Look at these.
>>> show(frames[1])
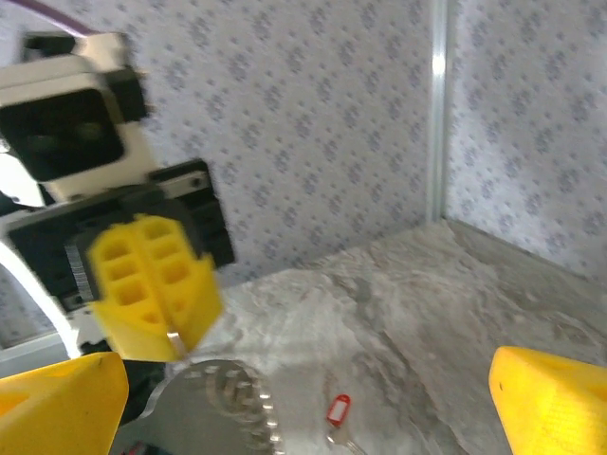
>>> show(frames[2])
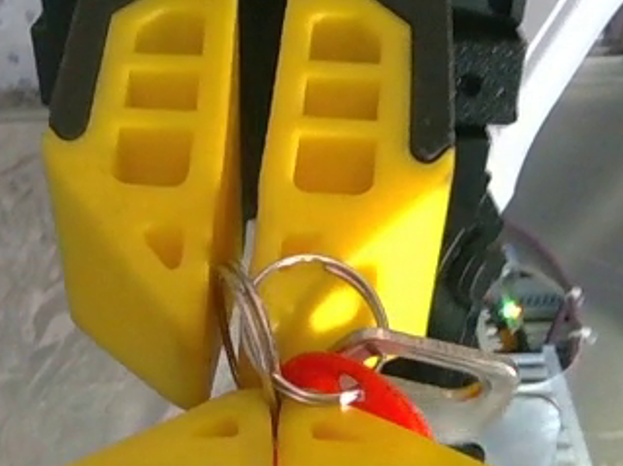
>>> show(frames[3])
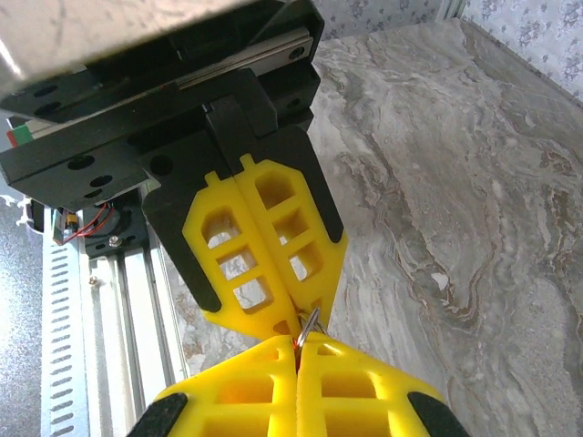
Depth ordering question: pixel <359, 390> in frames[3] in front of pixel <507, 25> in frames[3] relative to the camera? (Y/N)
Y
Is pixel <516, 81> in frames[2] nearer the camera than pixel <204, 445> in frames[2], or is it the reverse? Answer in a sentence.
When pixel <516, 81> in frames[2] and pixel <204, 445> in frames[2] are compared by distance to the camera, the closer is pixel <204, 445> in frames[2].
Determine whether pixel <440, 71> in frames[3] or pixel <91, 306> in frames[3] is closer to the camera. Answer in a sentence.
Between pixel <440, 71> in frames[3] and pixel <91, 306> in frames[3], the one more in the foreground is pixel <91, 306> in frames[3].
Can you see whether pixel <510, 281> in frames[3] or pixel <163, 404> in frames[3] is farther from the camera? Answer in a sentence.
Of pixel <510, 281> in frames[3] and pixel <163, 404> in frames[3], the camera is farther from pixel <510, 281> in frames[3].
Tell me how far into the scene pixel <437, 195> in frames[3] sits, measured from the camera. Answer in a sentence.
Pixel <437, 195> in frames[3] has a depth from the camera of 0.480 m.
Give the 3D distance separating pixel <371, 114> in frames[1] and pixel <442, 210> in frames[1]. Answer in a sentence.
The vector from pixel <371, 114> in frames[1] to pixel <442, 210> in frames[1] has a length of 0.343 m.
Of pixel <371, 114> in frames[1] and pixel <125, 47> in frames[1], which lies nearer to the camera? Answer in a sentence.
Of pixel <371, 114> in frames[1] and pixel <125, 47> in frames[1], the lower depth value goes to pixel <125, 47> in frames[1].
